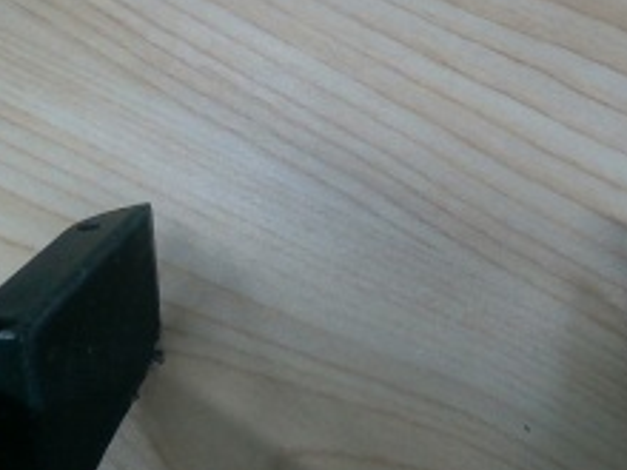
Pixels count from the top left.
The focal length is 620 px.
Q: The surface at (579, 465) is how far from the camera in millimetres?
A: It's about 92 millimetres away.
Q: What is the distance between the surface at (579, 465) and the surface at (27, 192), measured point to point in millimetres?
A: 105 millimetres or so.
Q: What's the distance to the surface at (440, 109) from the camera position in millimetres?
A: The camera is 121 millimetres from the surface at (440, 109).
Q: Depth of the surface at (121, 84) from the viewer in millimetres?
A: About 127 millimetres.
Q: Distance, the surface at (437, 146) to the surface at (121, 84) in millimetres?
A: Just about 65 millimetres.
Q: Give me the direct distance from the surface at (483, 146) to the surface at (440, 109). Use millimetres.
A: Somewhere around 12 millimetres.
Q: Tell me the distance from the viewpoint to the surface at (27, 192). Use millimetres.
A: Roughly 116 millimetres from the viewpoint.
